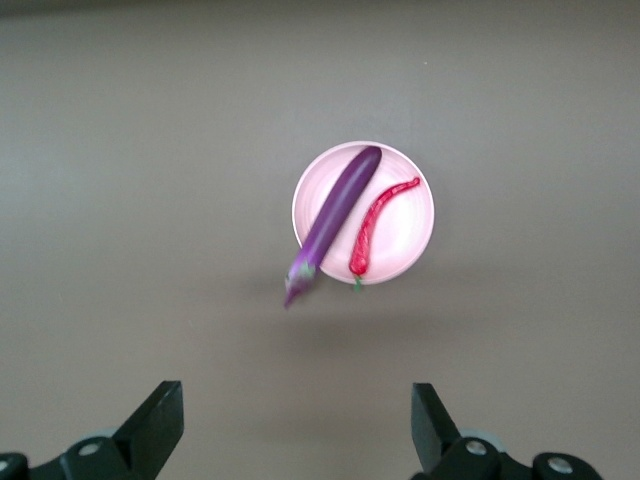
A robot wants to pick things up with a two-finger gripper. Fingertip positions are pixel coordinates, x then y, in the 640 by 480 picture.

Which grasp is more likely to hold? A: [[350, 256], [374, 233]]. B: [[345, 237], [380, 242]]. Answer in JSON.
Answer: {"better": "B", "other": "too_narrow"}

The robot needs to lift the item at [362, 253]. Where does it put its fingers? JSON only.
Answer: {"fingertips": [[345, 242], [378, 247]]}

